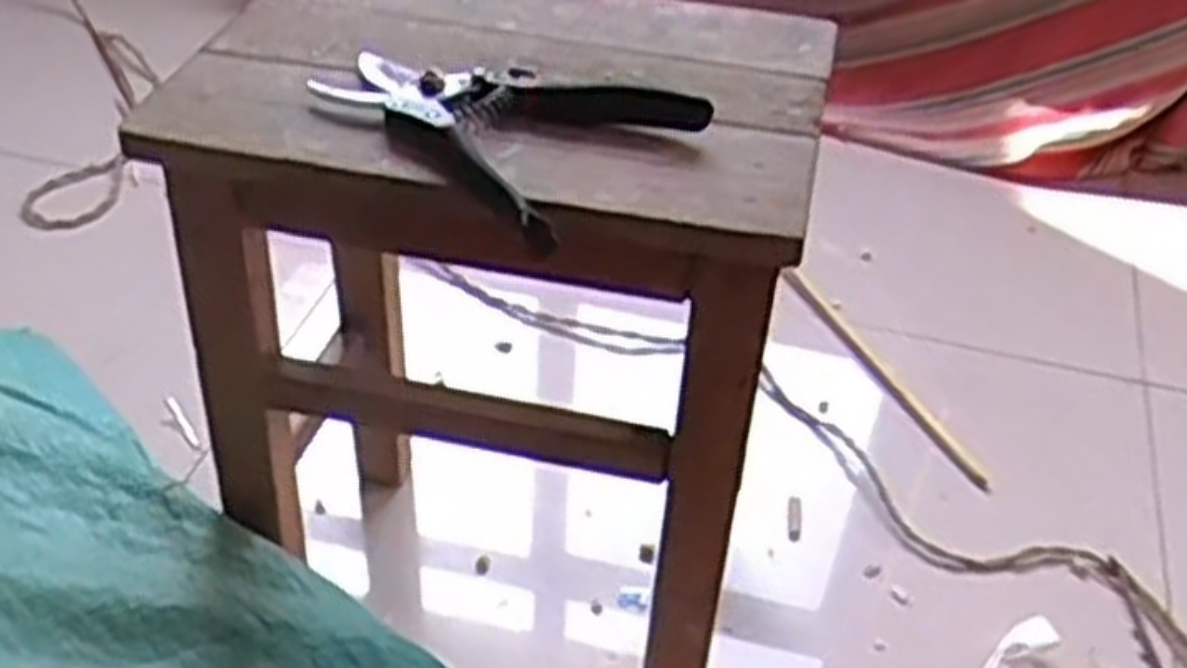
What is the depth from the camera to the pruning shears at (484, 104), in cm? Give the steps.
Edges: (356, 63), (712, 122)
True span across the line of sight ≈ 18.6 cm
Span in the image = √((712 - 356)² + (122 - 63)²) = 361 px
Focal length ≈ 1250 px
Depth = focal length × true span / span in the image = 1250 × 18.6 / 361 = 64.4 cm
